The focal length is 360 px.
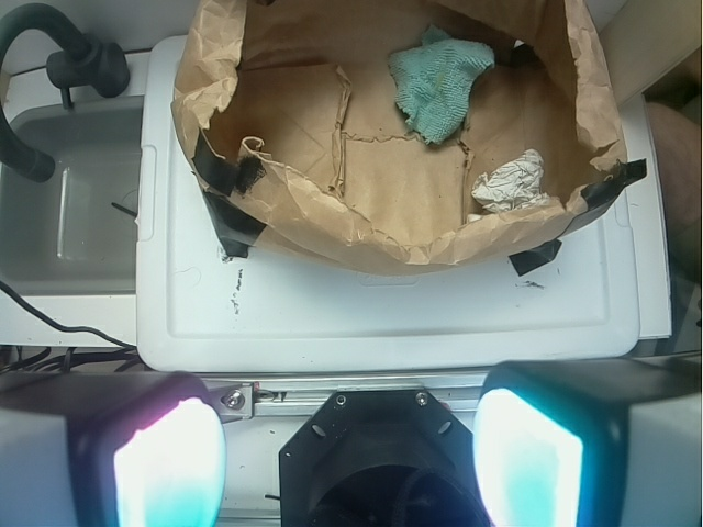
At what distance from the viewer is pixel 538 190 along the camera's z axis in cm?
25.3

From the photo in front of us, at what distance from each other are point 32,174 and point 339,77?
0.265 meters

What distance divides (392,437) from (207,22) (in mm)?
272

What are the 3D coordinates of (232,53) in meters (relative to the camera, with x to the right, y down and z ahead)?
(-0.055, -0.117, 0.191)

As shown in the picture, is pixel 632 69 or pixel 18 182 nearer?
pixel 632 69

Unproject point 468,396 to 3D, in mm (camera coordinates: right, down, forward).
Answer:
(102, 97, 271)

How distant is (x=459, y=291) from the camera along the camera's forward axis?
287mm

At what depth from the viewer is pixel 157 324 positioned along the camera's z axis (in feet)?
0.964

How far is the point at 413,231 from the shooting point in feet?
0.955

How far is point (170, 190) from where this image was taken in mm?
303

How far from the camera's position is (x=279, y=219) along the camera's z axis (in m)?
0.177

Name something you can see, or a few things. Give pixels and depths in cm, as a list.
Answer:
- grey sink [66, 197]: 37.6 cm
- white lid [386, 318]: 28.6 cm

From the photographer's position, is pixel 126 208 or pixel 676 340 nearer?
pixel 676 340

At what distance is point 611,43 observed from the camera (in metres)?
0.266

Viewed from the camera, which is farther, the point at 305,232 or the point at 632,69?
the point at 632,69

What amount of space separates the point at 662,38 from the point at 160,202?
401 mm

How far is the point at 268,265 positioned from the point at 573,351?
0.255 meters

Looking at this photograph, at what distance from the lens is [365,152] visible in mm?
297
